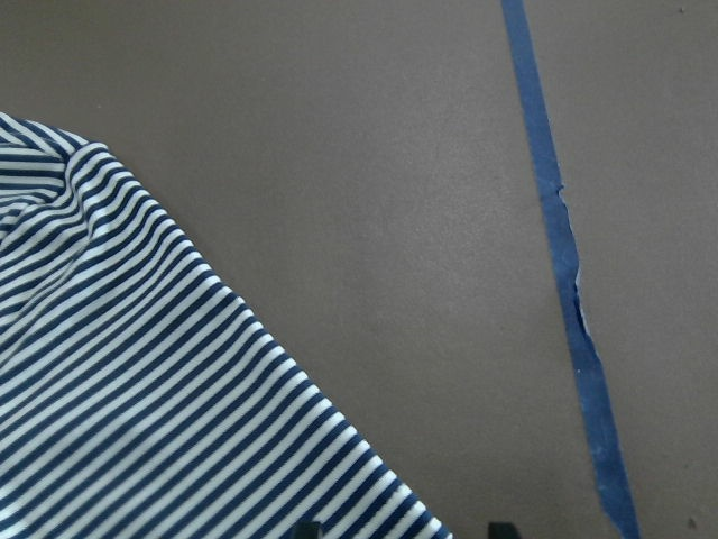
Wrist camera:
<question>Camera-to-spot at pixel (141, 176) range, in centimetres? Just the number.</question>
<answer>22.2</answer>
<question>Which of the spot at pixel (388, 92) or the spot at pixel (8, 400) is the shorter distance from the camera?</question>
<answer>spot at pixel (8, 400)</answer>
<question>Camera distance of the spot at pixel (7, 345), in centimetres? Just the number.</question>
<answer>18.5</answer>
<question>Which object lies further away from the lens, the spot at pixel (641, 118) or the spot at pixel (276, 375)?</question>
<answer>spot at pixel (641, 118)</answer>
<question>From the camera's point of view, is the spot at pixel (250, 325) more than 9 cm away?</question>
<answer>Yes</answer>
